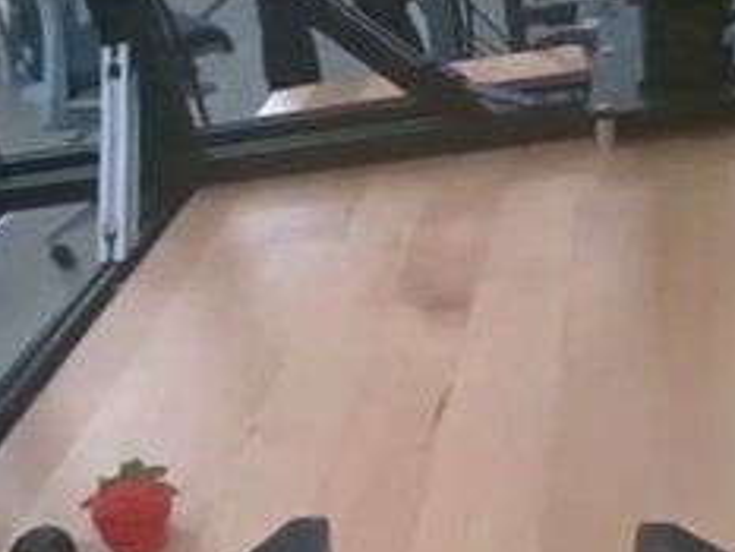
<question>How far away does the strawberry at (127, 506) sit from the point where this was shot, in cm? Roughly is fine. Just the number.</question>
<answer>41</answer>
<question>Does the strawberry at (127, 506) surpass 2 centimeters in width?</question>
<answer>yes</answer>
